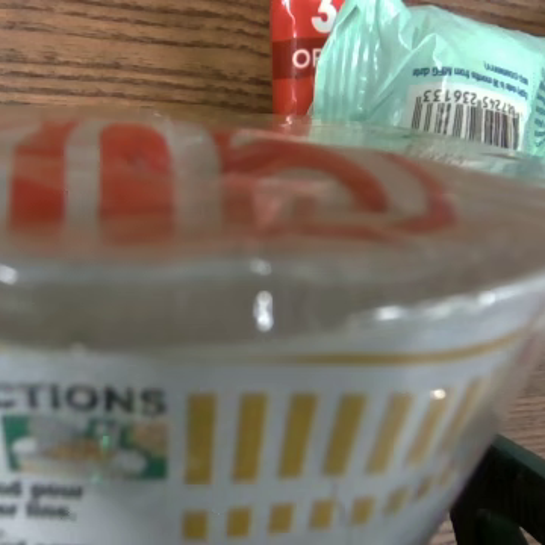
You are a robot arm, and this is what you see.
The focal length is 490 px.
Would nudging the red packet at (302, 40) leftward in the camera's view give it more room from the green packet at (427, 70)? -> yes
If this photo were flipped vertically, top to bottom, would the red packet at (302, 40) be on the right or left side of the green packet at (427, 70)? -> left
